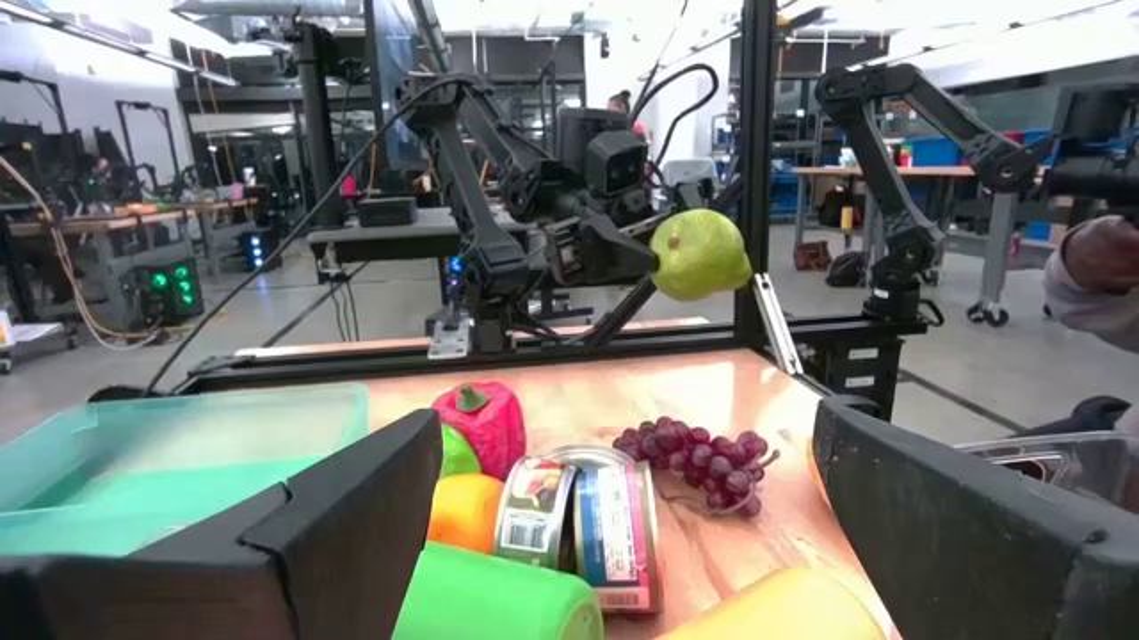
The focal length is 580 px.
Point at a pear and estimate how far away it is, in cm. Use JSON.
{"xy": [700, 255], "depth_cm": 45.2}
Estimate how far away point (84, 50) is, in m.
4.313
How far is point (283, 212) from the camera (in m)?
5.372
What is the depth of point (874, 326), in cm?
84.6
